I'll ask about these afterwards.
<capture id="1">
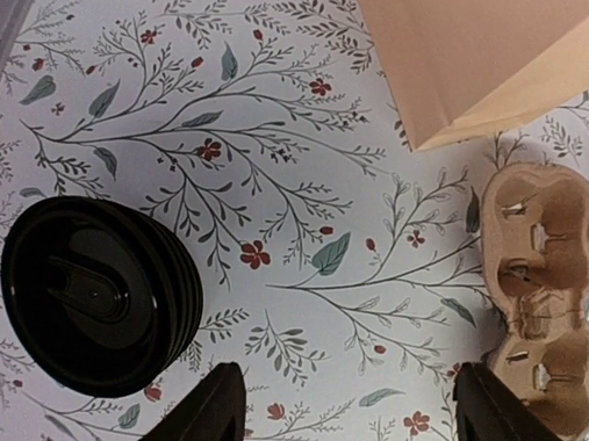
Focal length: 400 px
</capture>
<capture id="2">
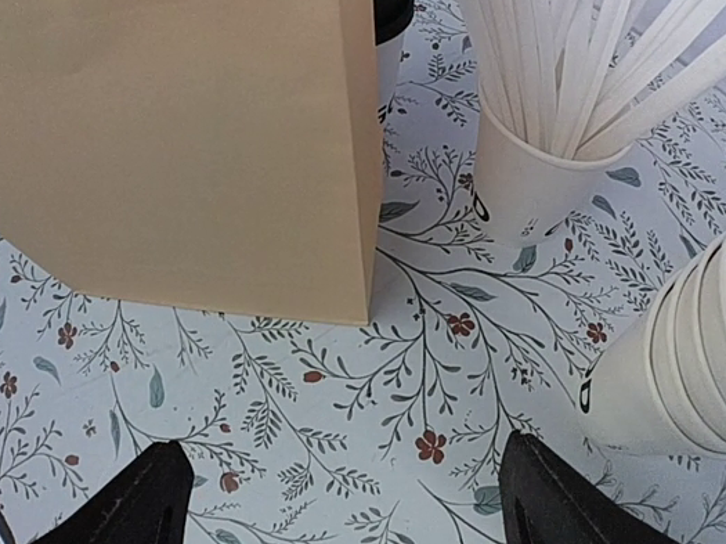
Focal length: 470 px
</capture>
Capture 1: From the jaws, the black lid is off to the left as seen in the photo.
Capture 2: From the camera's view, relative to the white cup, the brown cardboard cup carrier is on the left.
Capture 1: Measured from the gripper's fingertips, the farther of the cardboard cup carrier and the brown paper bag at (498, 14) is the cardboard cup carrier.
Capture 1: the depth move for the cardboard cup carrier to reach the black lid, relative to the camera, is closer
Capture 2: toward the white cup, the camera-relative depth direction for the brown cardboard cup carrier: farther
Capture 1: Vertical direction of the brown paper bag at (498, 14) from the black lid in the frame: up
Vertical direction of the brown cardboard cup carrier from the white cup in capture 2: up
